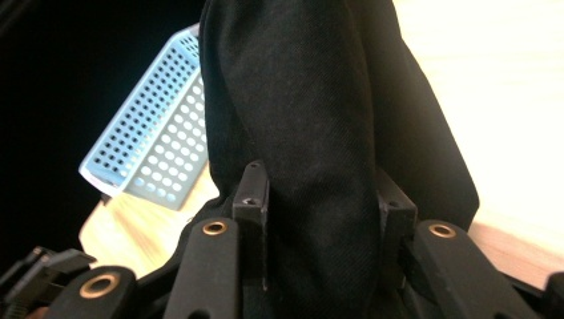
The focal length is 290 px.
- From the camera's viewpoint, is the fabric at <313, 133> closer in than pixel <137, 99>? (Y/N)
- Y
